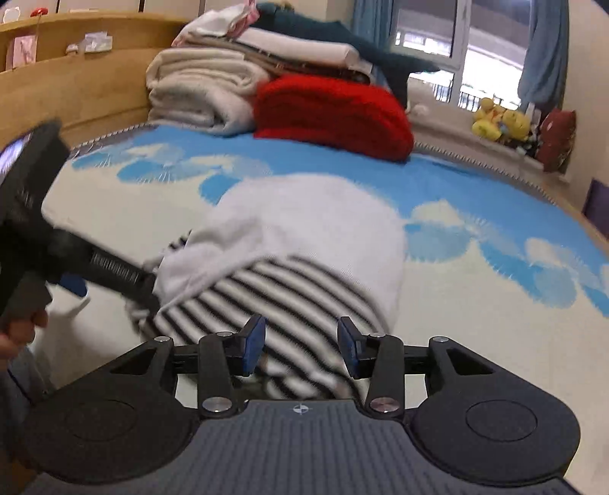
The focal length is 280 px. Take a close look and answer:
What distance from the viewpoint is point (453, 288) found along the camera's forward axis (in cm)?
37.1

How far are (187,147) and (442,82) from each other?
2029 mm

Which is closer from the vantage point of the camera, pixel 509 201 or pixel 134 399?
pixel 134 399

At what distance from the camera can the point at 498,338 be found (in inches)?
11.42

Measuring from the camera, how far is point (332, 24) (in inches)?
35.84

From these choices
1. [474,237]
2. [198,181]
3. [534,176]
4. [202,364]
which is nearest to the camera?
[202,364]

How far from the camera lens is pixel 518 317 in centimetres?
32.5

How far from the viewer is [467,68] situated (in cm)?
159.6

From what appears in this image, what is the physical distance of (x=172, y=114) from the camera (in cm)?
106.5

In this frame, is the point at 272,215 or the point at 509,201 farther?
the point at 509,201

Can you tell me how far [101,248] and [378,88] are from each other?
1.091m

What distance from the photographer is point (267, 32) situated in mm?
932

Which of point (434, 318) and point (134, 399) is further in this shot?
point (434, 318)

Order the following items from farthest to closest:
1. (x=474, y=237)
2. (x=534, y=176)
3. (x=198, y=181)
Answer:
(x=534, y=176), (x=198, y=181), (x=474, y=237)

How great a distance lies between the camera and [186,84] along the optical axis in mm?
960

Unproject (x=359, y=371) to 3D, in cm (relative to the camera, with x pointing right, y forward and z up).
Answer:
(2.0, 8.8, -3.9)

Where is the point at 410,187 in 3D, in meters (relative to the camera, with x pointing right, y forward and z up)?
(0.296, 0.718, 0.183)

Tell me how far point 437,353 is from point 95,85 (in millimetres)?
1389

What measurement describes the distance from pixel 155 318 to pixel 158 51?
1.466 metres

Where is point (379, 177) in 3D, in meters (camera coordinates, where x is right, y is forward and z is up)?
(0.222, 0.766, 0.222)

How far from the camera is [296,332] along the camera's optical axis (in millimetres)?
205

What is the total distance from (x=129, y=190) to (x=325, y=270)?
0.533m

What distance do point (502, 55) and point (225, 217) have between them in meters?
2.526
